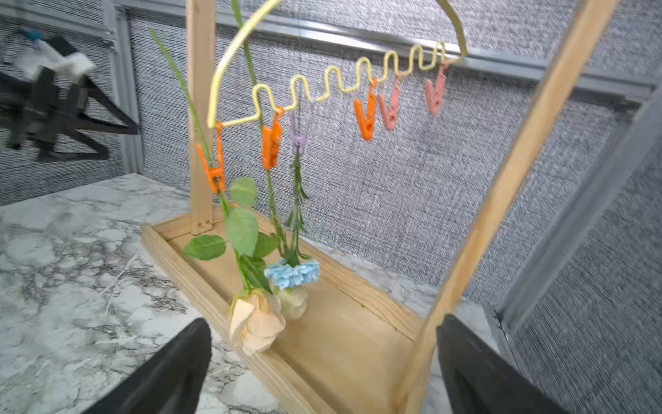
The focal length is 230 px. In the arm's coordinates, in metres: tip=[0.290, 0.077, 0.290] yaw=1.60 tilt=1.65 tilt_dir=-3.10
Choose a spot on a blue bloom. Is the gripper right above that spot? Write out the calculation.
Blue bloom: at (291, 273)
Going straight down, the gripper lands: below the image
Offset right in the image ≈ -0.024 m
Offset up in the image ≈ 0.182 m
Image right, in the arm's axes = (cos(yaw), sin(yaw)) = (cos(1.60), sin(1.60)) = (-0.029, 1.000)
Image up, in the arm's axes = (-sin(yaw), cos(yaw)) = (-1.000, -0.029)
Move = offset right × image right + offset up × image up = -0.024 × (-0.029, 1.000) + 0.182 × (-1.000, -0.029) = (-0.181, -0.029) m
New position = tip + move = (0.290, 0.077) + (-0.181, -0.029) = (0.109, 0.048) m
Length of the move = √((-0.181)² + (-0.029)²) = 0.183 m
Lined up (within 0.02 m)? 0.183 ≥ 0.02, so no
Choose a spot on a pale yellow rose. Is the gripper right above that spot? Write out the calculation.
Pale yellow rose: at (294, 302)
Going straight down, the gripper lands: below the image
Offset right in the image ≈ -0.013 m
Offset up in the image ≈ 0.206 m
Image right, in the arm's axes = (cos(yaw), sin(yaw)) = (cos(1.60), sin(1.60)) = (-0.029, 1.000)
Image up, in the arm's axes = (-sin(yaw), cos(yaw)) = (-1.000, -0.029)
Move = offset right × image right + offset up × image up = -0.013 × (-0.029, 1.000) + 0.206 × (-1.000, -0.029) = (-0.206, -0.019) m
New position = tip + move = (0.290, 0.077) + (-0.206, -0.019) = (0.084, 0.058) m
Length of the move = √((-0.206)² + (-0.019)²) = 0.207 m
Lined up (within 0.02 m)? 0.207 ≥ 0.02, so no
